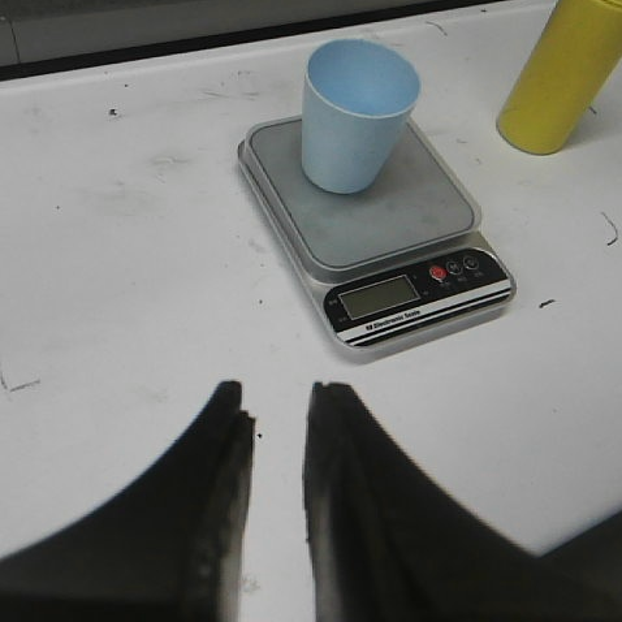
Prompt: Would shifting the cup to the right, in the camera's view, reduce its clearance from the bottle seen at 587,35?
Response: Yes

Prompt: Which direction, as seen by the camera, would carry the bottle seen at 587,35 away from the cup rather than toward it: left or right?
Response: Right

